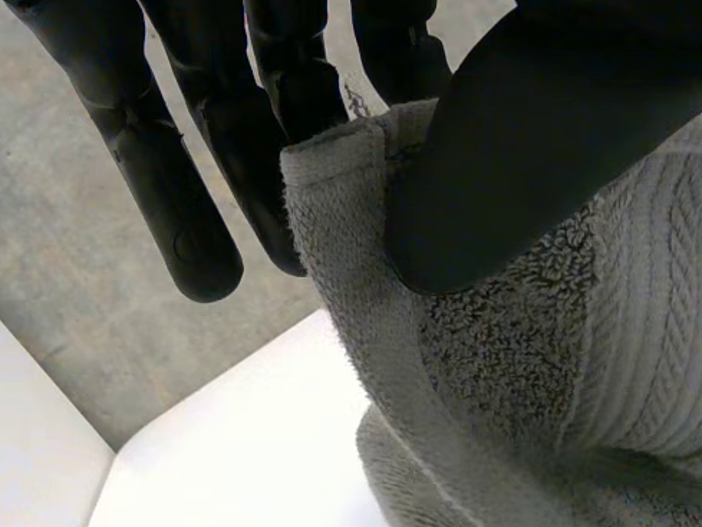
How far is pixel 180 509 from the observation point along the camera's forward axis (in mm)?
465

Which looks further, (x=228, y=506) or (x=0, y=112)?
(x=0, y=112)

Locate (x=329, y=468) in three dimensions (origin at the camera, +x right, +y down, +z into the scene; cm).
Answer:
(-1.5, 14.4, 39.1)

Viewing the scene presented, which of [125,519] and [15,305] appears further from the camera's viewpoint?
[15,305]

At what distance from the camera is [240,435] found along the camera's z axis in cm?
52.5

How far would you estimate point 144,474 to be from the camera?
575 mm

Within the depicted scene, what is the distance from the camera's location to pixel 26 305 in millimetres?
660

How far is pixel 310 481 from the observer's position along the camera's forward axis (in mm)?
391

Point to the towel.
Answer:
(655, 349)

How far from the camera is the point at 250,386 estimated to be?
0.624m

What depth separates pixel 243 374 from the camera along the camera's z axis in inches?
26.54

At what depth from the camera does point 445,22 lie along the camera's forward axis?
2.343 ft

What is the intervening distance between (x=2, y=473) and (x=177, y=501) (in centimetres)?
15.5

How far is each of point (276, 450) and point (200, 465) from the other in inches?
4.02

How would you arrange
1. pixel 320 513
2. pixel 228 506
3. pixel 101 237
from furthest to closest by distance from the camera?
pixel 101 237
pixel 228 506
pixel 320 513

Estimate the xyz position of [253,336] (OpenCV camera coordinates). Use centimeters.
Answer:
(-12.4, 9.4, 72.1)

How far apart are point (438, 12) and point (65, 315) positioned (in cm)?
58.5

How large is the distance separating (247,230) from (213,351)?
159mm
